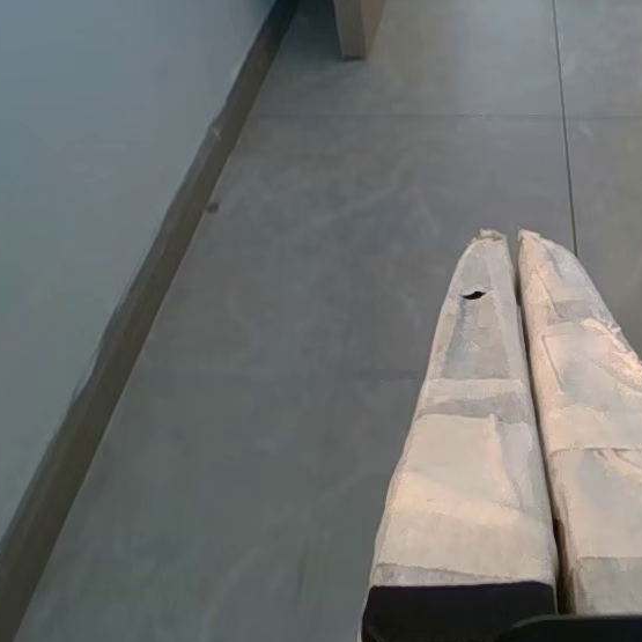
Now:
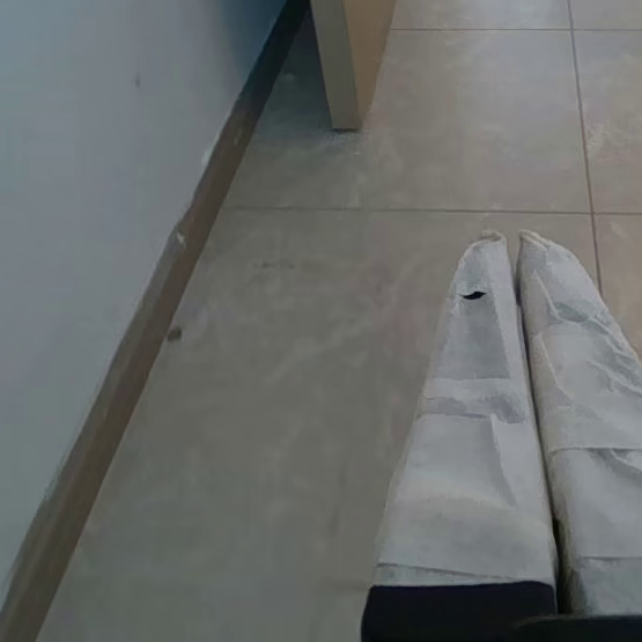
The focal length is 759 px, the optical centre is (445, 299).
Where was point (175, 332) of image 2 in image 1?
[213, 205]
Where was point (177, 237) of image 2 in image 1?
[213, 131]
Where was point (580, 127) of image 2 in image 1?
[556, 55]
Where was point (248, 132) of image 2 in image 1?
[268, 59]
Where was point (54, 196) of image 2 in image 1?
[128, 64]
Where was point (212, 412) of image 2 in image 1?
[247, 260]
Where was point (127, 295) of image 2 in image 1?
[177, 166]
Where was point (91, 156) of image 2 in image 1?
[153, 42]
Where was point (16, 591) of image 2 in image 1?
[101, 366]
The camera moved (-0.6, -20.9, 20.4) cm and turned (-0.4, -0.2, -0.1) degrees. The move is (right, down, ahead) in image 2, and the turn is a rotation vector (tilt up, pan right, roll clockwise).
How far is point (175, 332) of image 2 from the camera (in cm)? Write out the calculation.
In image 1: (213, 205)
Lens distortion: small
Corrected for the turn = (213, 205) rotated by (0.4, 0.2, 0.1) degrees = (216, 199)
Parallax in y = 199 - 332 = -133 px
Pixels from centre = 199 - 299 = -100 px
Depth = (focal length × move down - pixels from centre × move ahead) / parallax = (759 × (-20.9) - (-100) × 20.4) / (-133) = (-15863.1 - (-2040)) / (-133) = -13823.1 / (-133) = 103.9 cm
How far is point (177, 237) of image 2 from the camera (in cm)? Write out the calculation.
In image 1: (213, 131)
Lens distortion: small
Corrected for the turn = (213, 131) rotated by (0.4, 0.2, 0.1) degrees = (216, 125)
Parallax in y = 125 - 237 = -112 px
Pixels from centre = 125 - 299 = -174 px
Depth = (focal length × move down - pixels from centre × move ahead) / parallax = (759 × (-20.9) - (-174) × 20.4) / (-112) = (-15863.1 - (-3549.6)) / (-112) = -12313.5 / (-112) = 109.9 cm
